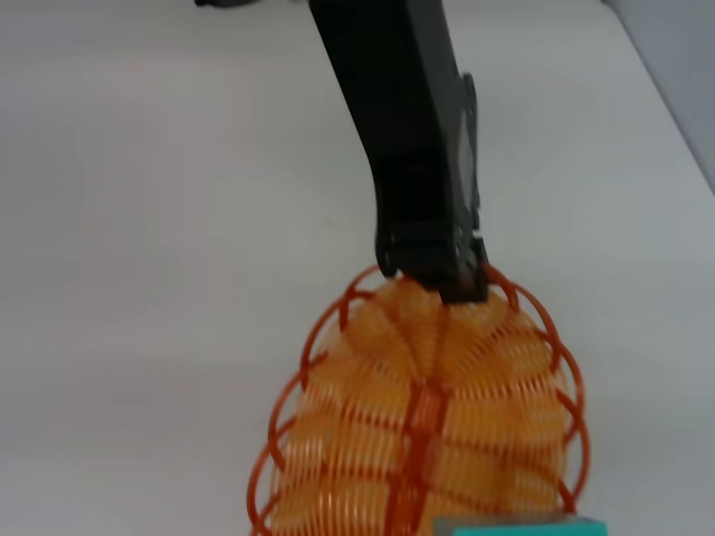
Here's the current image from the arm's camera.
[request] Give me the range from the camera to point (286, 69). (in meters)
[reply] 0.411 m
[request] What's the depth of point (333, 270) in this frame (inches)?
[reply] 14.4 in
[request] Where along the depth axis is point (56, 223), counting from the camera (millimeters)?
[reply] 374 mm
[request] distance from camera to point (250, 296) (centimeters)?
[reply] 36.0 cm
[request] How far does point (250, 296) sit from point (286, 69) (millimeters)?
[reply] 142 mm
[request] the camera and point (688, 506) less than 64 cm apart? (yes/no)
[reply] Yes
